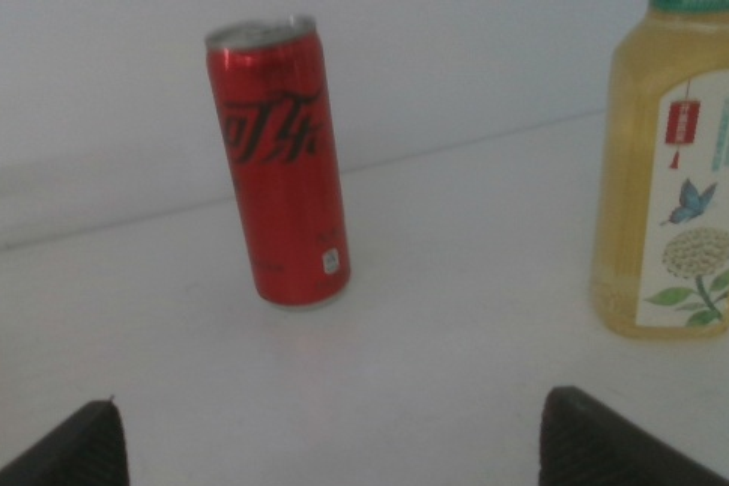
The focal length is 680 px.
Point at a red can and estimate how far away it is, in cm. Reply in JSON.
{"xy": [266, 62], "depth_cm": 29.5}
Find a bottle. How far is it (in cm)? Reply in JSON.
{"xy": [701, 60], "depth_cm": 24.6}
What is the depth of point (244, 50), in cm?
29.4
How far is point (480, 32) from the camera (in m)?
0.518
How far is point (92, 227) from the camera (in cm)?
51.2
